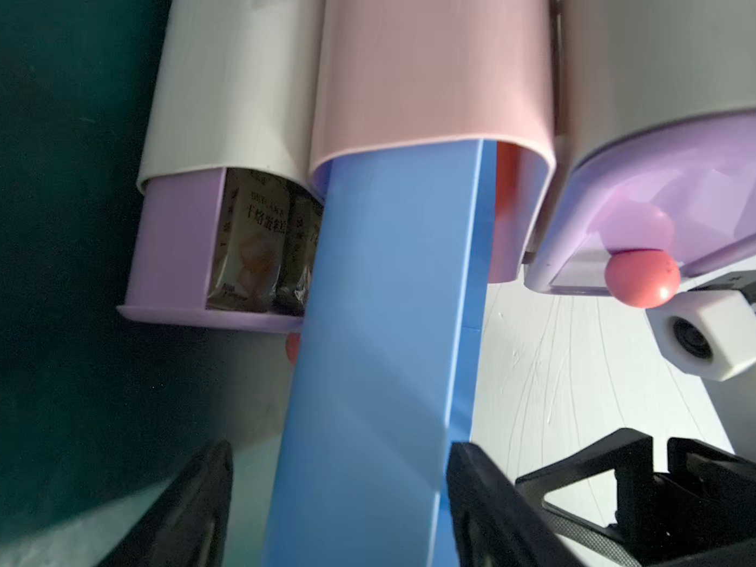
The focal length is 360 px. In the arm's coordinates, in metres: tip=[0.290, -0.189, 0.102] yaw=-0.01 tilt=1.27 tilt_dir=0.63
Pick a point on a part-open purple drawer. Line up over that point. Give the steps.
Part-open purple drawer: pixel (172, 246)
Where the gripper would land: (343, 466)
Error right in the image ≈ -0.010 m
Error up in the image ≈ 0.057 m
Image right, in the arm's axes = (cos(yaw), sin(yaw)) = (cos(-0.01), sin(-0.01)) = (1.000, -0.010)
Image up, in the arm's axes = (-sin(yaw), cos(yaw)) = (0.010, 1.000)
Move = error right * image right + error up * image up = -0.010 * (1.000, -0.010) + 0.057 * (0.010, 1.000) = (-0.009, 0.057) m
New position = tip + move = (0.290, -0.189) + (-0.009, 0.057) = (0.281, -0.132) m
Length of the move = sqrt((-0.009)^2 + 0.057^2) = 0.058 m
Lined up before the move (within 0.02 m)? 0.058 >= 0.02, so no
